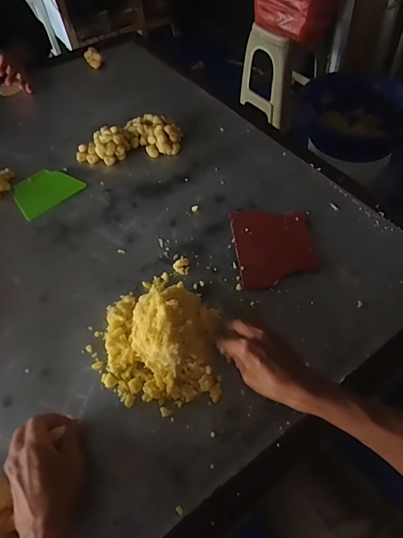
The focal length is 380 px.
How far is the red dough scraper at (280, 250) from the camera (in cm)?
67.7
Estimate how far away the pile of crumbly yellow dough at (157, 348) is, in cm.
53.6
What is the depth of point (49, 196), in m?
0.76
